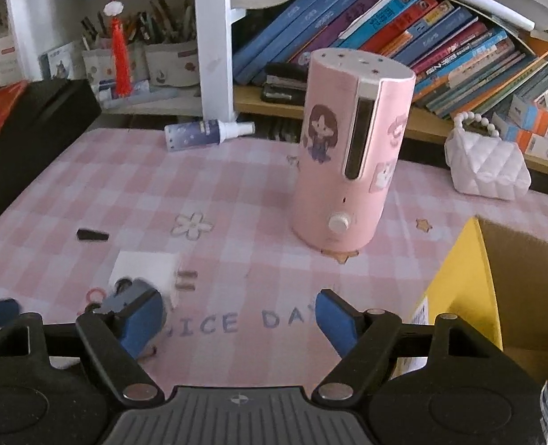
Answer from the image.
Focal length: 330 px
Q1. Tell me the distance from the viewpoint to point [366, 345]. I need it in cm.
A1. It's 7.6 centimetres away.

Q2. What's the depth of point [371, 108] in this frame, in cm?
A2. Depth: 20.6 centimetres.

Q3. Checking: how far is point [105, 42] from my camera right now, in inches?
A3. It's 21.3 inches away.

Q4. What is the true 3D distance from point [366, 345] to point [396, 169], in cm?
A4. Straight line: 38.9 centimetres.

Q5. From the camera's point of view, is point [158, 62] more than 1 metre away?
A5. no

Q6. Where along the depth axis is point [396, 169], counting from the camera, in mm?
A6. Looks like 423 millimetres.

